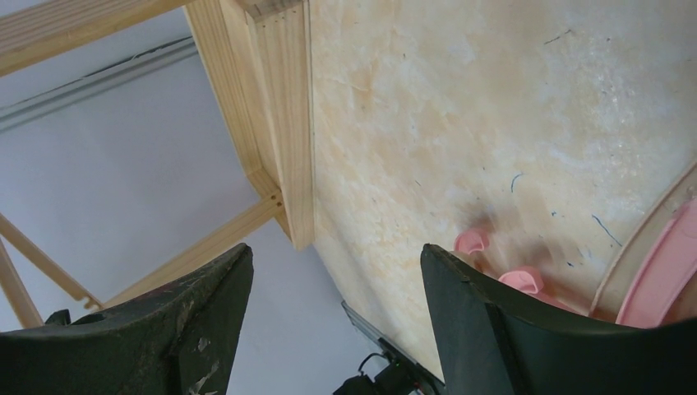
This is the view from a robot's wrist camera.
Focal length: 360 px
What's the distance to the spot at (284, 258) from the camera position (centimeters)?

Close to 90.7 centimeters.

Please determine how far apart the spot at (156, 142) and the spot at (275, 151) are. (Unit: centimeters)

About 47.0 centimeters, straight-line.

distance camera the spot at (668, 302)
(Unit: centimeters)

Depth: 15.3 centimeters.

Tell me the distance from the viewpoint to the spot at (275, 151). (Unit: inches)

It's roughly 17.8 inches from the lens.

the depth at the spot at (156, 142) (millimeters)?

I'd say 780 millimeters.

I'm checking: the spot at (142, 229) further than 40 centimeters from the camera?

Yep

